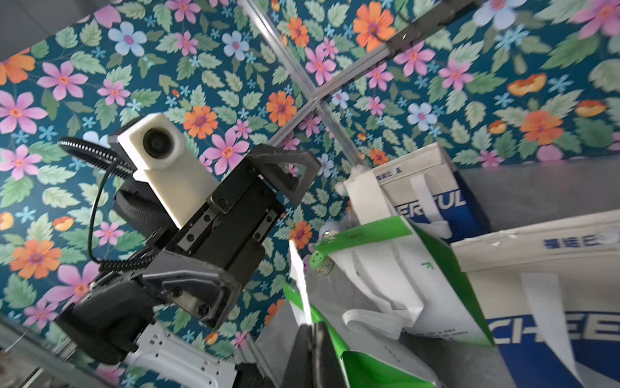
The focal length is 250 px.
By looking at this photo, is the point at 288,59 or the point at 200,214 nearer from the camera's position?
the point at 200,214

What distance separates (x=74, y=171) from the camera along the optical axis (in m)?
0.65

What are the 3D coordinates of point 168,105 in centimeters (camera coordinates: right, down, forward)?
(-42.9, -24.8, 75.0)

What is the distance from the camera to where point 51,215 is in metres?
0.63

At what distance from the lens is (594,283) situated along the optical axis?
209mm

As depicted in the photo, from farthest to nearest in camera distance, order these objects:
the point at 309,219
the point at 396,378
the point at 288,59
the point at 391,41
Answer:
the point at 309,219 > the point at 288,59 > the point at 391,41 > the point at 396,378

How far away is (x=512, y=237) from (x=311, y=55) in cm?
77.2

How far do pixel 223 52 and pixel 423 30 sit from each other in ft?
1.98

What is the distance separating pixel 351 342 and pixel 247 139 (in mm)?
723

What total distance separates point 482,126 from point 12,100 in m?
1.15

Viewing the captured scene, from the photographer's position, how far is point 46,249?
2.065 feet

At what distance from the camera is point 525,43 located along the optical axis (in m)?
0.46

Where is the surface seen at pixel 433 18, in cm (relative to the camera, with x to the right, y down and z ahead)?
(24.8, -32.9, 50.9)

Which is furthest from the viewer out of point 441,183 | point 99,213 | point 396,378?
point 99,213

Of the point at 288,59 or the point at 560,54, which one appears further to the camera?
the point at 288,59

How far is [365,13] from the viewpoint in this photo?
612 mm

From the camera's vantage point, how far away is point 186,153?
0.679ft

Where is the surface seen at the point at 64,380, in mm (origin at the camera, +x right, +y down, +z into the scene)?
(-622, 438, 626)

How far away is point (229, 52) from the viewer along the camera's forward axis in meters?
0.83

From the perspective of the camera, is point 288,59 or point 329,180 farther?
point 329,180

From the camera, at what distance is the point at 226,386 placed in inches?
19.19

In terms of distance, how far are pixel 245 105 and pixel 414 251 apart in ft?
2.36

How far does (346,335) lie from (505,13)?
573mm
